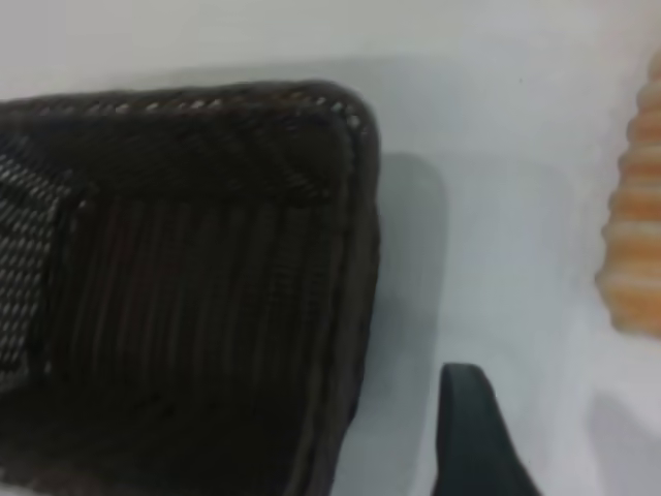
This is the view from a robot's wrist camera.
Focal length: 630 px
> How far would I have to move to get from the spot at pixel (249, 281) to the spot at pixel (120, 332) in a straight line? [millimetres] Digits only.
99
> The spot at pixel (169, 202) from the spot at pixel (294, 100), distance? [millimetres] Digits only.
175
> Tell me the distance from the camera to the spot at pixel (84, 306). [millimetres] Digits only.
440
> please estimate depth for the spot at pixel (294, 100)
[millimetres] Digits only.
291
> how far away is the spot at pixel (249, 281) from the camera in this shot
[millimetres] Digits only.
393
> Give me the depth of the spot at pixel (169, 202). [millimetres] Digits only.
434
> Guess how far the spot at pixel (388, 190) is from the lens. [millimetres] Digits only.
378
